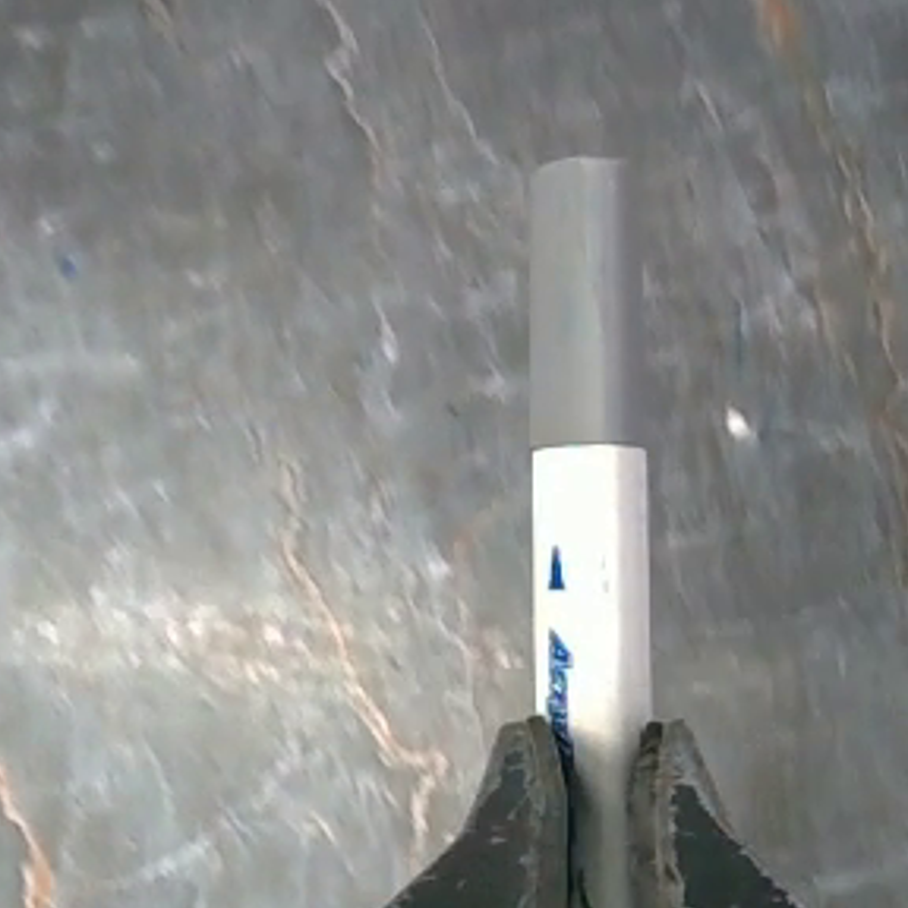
Q: Estimate the physical length of the dark grey pen cap from the picture. (in cm) Just the number.
A: 2.9
Q: need width of the dark grey pen cap
(in cm) Just the number.
A: 1.1
Q: Tell me the distance from the viewpoint to the dark grey pen cap. (in cm) Just the number.
A: 14.1
